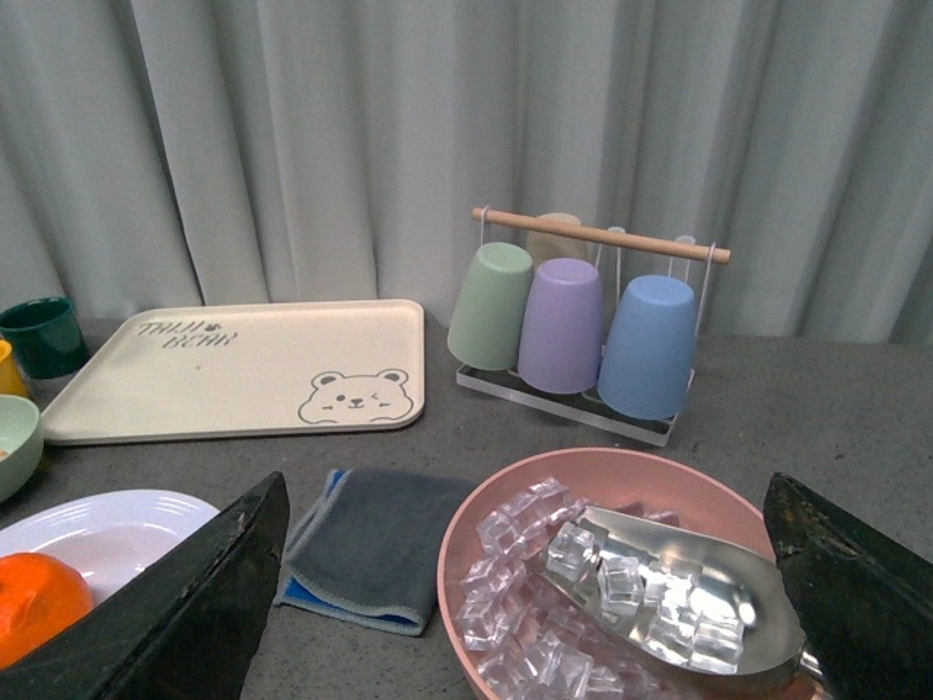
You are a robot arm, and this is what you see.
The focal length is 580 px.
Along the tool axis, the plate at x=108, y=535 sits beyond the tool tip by 0.232 metres.
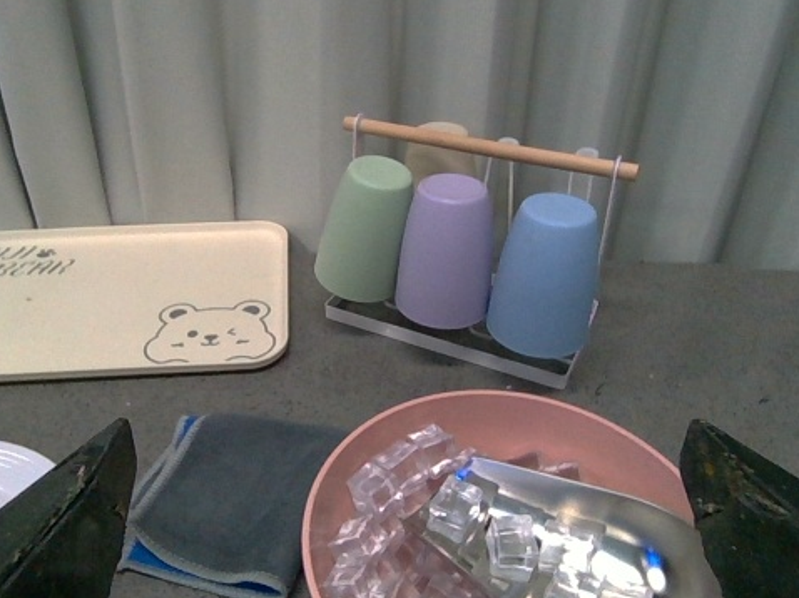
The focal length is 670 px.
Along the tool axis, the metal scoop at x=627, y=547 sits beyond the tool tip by 0.129 metres.
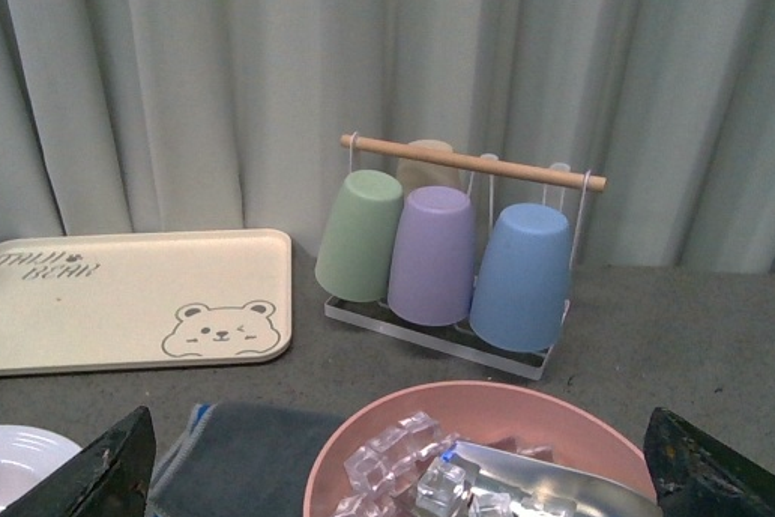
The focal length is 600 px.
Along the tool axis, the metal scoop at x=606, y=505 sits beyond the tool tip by 0.136 metres.
